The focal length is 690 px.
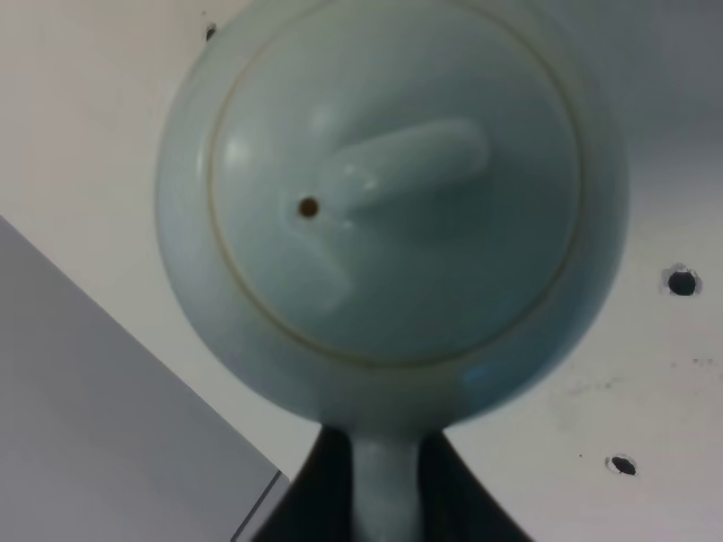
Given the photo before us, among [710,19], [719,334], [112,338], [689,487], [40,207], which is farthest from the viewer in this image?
[112,338]

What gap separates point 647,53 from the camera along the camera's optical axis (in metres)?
0.166

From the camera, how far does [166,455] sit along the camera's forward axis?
1.602 ft

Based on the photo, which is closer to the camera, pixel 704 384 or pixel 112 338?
pixel 704 384

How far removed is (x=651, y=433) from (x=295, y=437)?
0.206m

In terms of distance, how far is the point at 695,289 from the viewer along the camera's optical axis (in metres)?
0.205

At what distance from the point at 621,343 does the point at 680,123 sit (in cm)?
8.5

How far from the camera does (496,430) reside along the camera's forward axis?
29.9cm

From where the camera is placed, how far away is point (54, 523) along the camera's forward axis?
468 mm

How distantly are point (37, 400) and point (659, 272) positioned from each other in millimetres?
412

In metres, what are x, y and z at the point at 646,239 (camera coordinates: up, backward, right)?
(0.008, -0.201, 0.083)

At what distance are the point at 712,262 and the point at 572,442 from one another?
0.112m

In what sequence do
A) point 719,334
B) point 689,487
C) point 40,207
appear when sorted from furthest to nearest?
point 40,207, point 689,487, point 719,334

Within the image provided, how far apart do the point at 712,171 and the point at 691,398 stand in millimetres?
91

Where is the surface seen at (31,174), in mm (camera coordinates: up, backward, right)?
(45, -333, -158)

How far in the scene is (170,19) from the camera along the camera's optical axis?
0.228 m

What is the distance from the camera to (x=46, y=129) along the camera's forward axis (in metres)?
0.303

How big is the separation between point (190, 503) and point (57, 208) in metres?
0.251

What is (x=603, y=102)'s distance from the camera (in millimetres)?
179

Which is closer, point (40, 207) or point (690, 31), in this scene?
point (690, 31)

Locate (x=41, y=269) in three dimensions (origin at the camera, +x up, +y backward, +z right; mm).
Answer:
(-1, -406, -187)

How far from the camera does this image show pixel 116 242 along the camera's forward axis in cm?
34.1

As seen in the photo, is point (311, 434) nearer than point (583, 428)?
No
